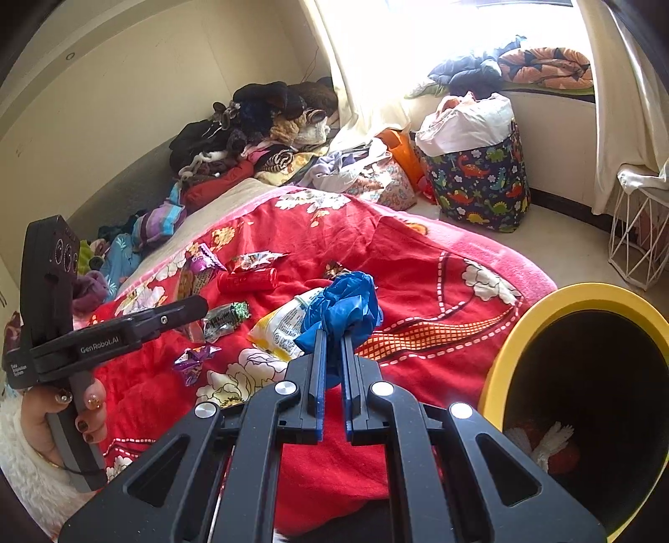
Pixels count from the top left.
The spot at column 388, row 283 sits 31.6 centimetres from the camera.
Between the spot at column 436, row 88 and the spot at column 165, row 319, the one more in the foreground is the spot at column 165, row 319.
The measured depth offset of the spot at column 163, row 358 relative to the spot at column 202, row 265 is 13.7 centimetres.
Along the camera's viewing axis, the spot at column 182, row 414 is 23.4 centimetres out.
